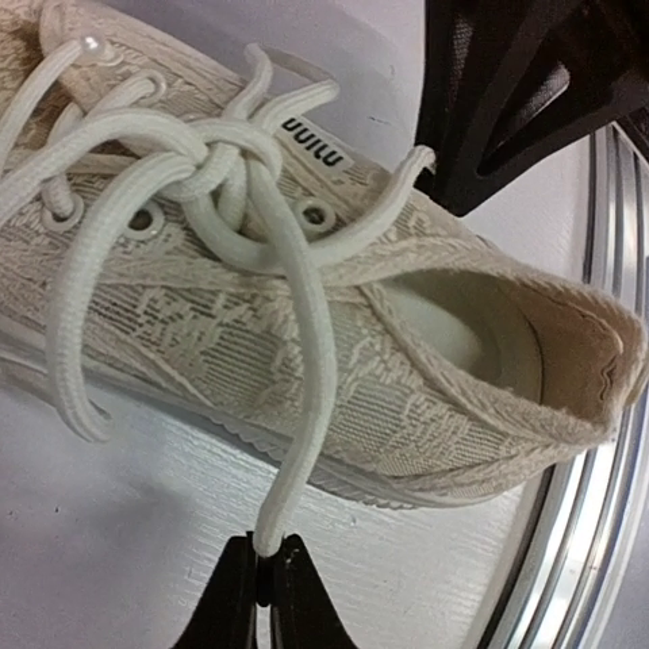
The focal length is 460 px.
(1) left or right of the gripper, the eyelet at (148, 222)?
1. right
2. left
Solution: 2
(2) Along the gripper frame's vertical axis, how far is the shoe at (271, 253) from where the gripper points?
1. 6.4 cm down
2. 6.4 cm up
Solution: 2
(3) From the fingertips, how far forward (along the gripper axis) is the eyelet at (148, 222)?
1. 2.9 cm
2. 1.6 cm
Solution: 2
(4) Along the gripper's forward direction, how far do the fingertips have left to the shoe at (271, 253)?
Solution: 1.2 cm
